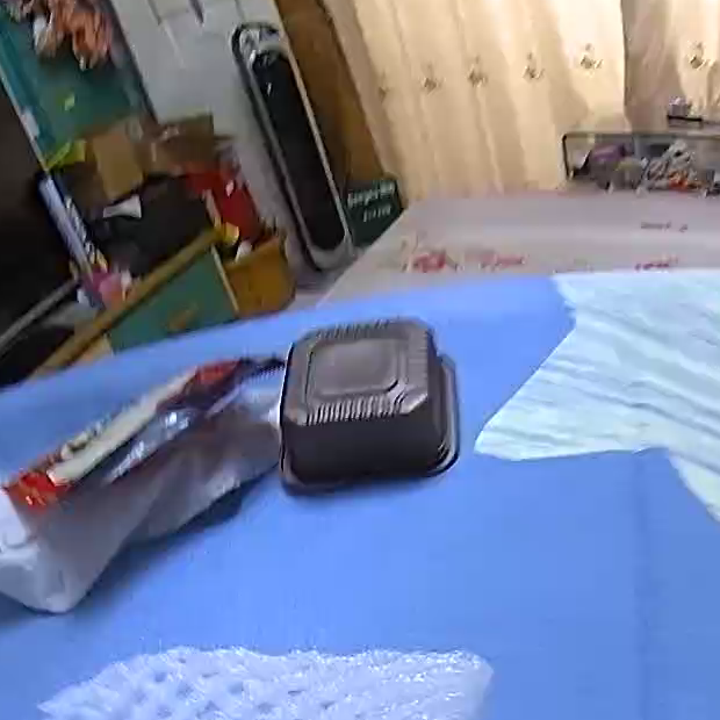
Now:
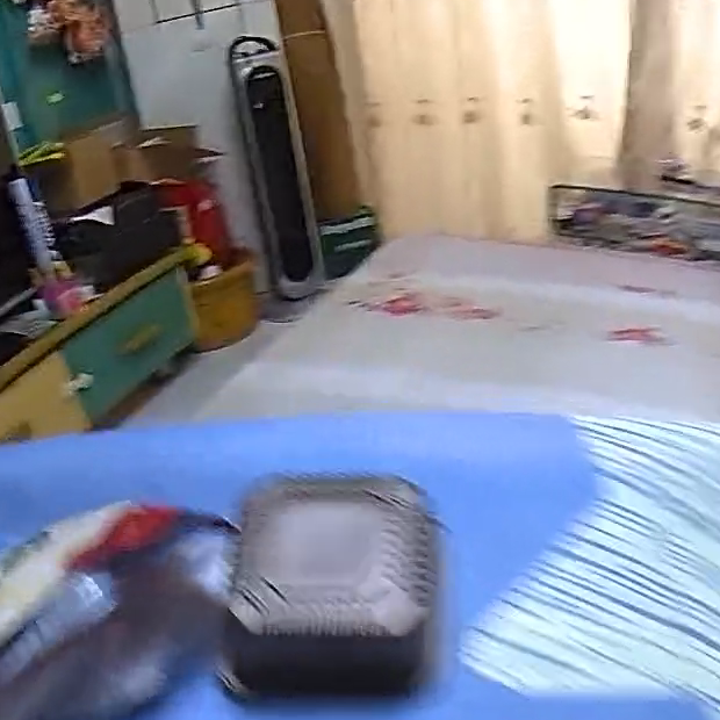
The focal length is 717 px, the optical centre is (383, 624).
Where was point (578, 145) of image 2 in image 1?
[585, 94]
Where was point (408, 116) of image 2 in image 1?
[415, 83]
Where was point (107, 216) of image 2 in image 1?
[136, 208]
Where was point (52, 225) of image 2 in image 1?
[84, 222]
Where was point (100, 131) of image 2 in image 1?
[118, 129]
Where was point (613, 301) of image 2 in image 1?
[634, 238]
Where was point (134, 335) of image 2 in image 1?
[176, 315]
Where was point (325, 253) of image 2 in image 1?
[353, 223]
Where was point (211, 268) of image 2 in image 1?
[243, 246]
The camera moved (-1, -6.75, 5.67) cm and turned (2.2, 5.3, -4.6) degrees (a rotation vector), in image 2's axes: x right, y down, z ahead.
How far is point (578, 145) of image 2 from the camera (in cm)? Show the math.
Same point in image 1: (585, 94)
Lens distortion: too large to triangulate
Estimated depth ≈ 202.8 cm
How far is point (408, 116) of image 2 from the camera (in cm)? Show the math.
Same point in image 1: (415, 83)
Lens distortion: too large to triangulate
Estimated depth ≈ 210.0 cm
